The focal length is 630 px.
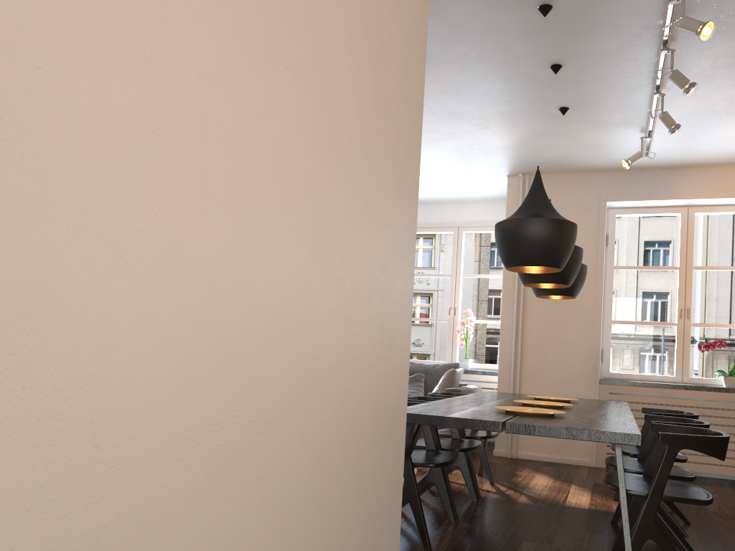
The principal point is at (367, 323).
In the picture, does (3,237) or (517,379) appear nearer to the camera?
(3,237)

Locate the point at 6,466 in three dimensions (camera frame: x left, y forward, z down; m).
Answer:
(0.25, 0.44, 0.10)

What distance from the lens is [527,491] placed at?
4.60 m

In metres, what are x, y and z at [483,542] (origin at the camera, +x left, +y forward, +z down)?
(-0.60, 3.27, 1.13)

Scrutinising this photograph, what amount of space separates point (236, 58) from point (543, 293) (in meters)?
4.02

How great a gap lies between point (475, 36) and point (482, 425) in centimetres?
228

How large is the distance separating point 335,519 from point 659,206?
5996mm

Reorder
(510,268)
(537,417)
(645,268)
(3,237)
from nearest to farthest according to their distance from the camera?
(3,237) < (537,417) < (510,268) < (645,268)

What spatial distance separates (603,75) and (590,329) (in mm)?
2608

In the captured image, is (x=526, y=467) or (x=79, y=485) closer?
(x=79, y=485)

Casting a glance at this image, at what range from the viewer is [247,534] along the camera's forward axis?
0.74m

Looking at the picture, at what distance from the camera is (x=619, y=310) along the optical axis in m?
53.5

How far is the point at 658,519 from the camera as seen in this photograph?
10.3 ft

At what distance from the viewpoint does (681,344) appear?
5.91 metres

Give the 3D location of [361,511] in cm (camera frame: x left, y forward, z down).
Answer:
(1, 108, 32)

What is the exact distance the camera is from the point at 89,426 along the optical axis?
0.51 metres

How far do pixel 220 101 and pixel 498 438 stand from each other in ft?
19.4

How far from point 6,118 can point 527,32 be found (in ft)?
12.0

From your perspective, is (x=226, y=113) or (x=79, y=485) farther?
(x=226, y=113)

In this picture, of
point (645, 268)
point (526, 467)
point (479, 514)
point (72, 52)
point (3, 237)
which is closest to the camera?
point (3, 237)

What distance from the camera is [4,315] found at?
43cm

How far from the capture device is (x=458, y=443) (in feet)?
13.0

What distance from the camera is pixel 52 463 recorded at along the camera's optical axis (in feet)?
1.56
